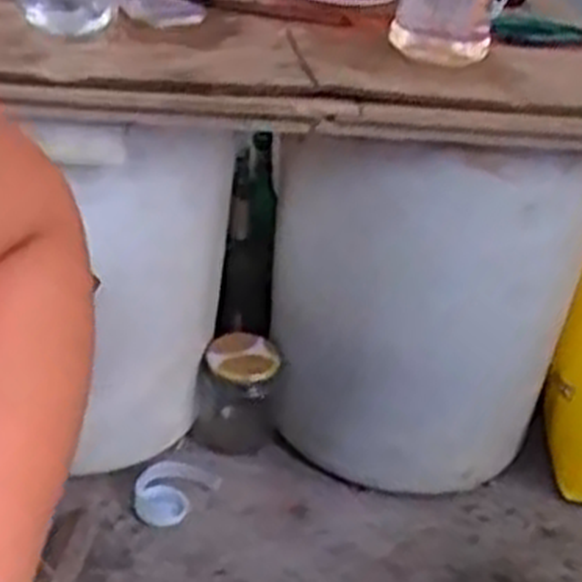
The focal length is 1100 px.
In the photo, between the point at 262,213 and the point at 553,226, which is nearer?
the point at 553,226

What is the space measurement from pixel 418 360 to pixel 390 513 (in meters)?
0.182

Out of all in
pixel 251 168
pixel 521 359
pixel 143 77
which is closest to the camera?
pixel 143 77

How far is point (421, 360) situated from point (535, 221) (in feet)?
0.694

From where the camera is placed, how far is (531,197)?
42.37 inches

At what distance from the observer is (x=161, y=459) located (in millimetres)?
1240

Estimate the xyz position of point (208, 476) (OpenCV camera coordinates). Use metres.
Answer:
(-0.093, 0.210, 1.244)

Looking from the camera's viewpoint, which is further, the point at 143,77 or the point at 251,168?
the point at 251,168

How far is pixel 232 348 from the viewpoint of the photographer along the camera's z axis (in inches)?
50.13

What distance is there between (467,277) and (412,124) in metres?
0.254

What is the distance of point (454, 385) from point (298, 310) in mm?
196

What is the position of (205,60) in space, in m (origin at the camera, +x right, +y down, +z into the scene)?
(-0.075, -0.204, 0.983)

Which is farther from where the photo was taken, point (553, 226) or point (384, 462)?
point (384, 462)

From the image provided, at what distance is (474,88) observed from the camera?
39.10 inches

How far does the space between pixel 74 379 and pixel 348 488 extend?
967 mm

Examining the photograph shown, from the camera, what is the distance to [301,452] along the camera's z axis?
4.273ft

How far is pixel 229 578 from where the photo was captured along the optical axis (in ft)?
3.772

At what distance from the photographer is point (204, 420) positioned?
130.2 cm

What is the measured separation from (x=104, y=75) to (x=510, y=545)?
26.21 inches

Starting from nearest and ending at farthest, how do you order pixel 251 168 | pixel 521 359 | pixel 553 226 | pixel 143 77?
pixel 143 77, pixel 553 226, pixel 521 359, pixel 251 168

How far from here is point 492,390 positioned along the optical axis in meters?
1.252

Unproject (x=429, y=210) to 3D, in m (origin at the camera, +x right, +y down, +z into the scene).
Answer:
(0.137, -0.079, 1.088)

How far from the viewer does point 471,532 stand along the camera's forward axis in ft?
4.033
